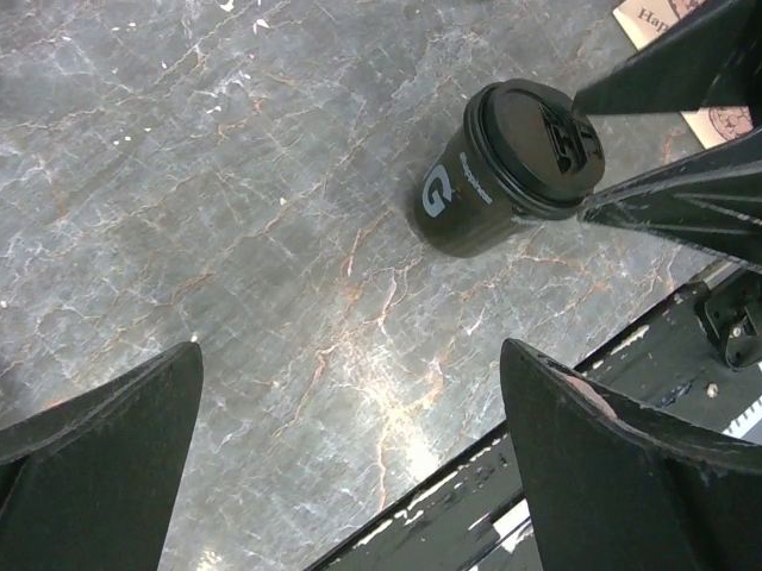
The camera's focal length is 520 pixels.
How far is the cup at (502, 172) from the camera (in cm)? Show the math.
Real size: about 8.0 cm
Edge pixels: (450, 141), (573, 215)
Size in pixels = sqrt((573 - 450)^2 + (215 - 141)^2) = 144 px
Depth = focal length * real size / size in pixels = 520 * 8.0 / 144 = 28.9 cm
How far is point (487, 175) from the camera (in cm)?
27.6
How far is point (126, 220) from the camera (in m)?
0.316
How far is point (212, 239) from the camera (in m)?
0.330
